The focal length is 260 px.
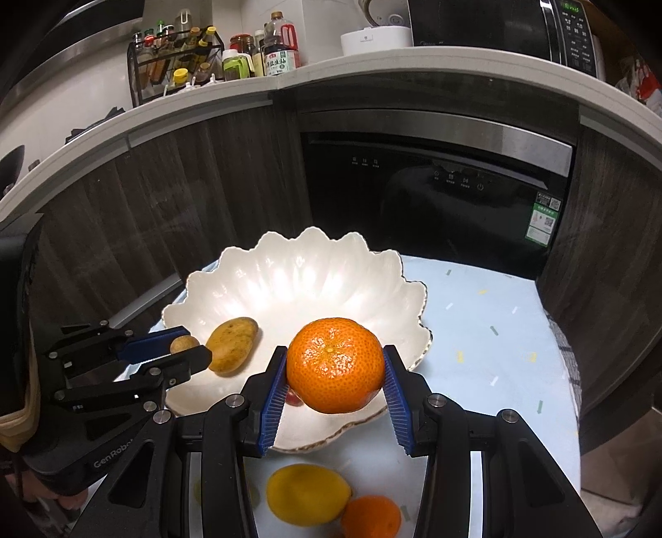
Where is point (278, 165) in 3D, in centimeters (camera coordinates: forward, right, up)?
(59.8, -14.6, 30.9)

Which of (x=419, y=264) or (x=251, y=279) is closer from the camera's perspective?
(x=251, y=279)

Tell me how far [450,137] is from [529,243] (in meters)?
0.217

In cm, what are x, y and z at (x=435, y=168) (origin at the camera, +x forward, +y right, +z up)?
(38.5, 17.5, 20.3)

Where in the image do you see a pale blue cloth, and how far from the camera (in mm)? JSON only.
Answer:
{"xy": [488, 331], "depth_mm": 260}

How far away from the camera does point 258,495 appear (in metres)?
0.155

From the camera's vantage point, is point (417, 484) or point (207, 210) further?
point (207, 210)

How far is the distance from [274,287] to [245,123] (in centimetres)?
42.2

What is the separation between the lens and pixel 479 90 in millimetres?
248

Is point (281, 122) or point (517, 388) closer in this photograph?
point (517, 388)

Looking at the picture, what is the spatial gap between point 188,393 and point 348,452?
0.509 feet

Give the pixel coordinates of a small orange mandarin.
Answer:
(370, 517)

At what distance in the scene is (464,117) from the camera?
29.3cm

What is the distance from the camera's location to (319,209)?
2.200 ft

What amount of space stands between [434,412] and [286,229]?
69.8 cm

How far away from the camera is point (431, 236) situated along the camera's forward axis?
475mm

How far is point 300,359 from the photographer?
0.318 feet

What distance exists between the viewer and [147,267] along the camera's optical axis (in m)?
0.452

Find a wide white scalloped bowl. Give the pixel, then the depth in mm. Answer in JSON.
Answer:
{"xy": [290, 273], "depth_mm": 337}

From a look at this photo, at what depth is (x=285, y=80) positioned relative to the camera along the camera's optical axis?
44.0cm

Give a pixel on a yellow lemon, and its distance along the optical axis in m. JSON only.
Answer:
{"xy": [306, 493], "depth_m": 0.125}
